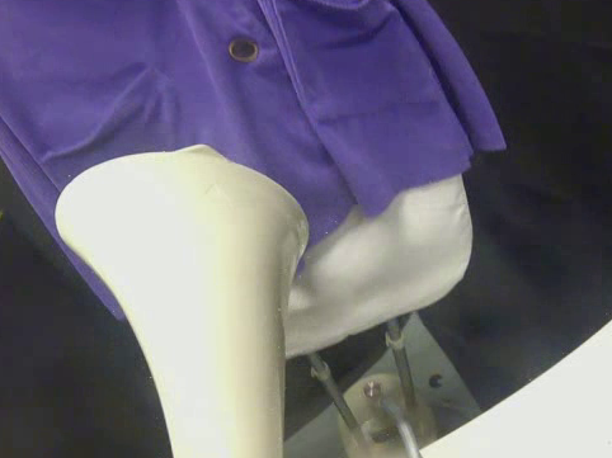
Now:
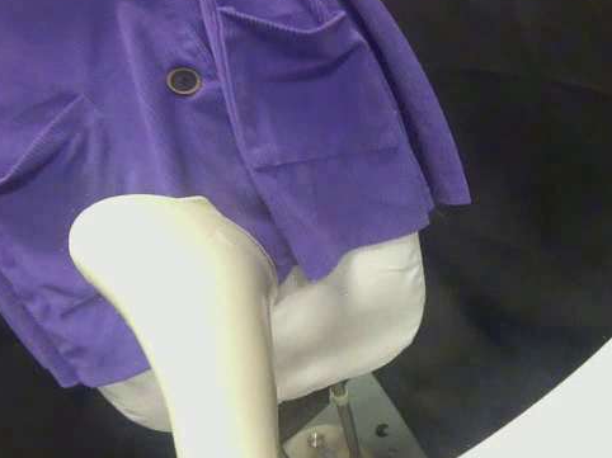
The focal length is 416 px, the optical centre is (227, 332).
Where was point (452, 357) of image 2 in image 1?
[499, 305]
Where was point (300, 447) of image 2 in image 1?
[357, 396]
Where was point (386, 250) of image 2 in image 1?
[434, 190]
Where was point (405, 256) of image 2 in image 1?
[452, 196]
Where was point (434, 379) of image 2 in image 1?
[483, 329]
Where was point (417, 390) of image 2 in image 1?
[467, 340]
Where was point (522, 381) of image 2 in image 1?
[567, 328]
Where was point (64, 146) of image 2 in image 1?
[139, 110]
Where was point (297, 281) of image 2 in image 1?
[357, 218]
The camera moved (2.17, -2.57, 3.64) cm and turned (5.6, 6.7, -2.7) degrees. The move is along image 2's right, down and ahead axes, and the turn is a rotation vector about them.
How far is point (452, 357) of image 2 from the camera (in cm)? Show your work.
Match in image 1: (499, 305)
Lens distortion: too large to triangulate
Depth ≈ 91.6 cm
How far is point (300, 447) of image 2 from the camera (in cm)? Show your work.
Match in image 1: (357, 396)
Lens distortion: too large to triangulate
Depth ≈ 102.2 cm
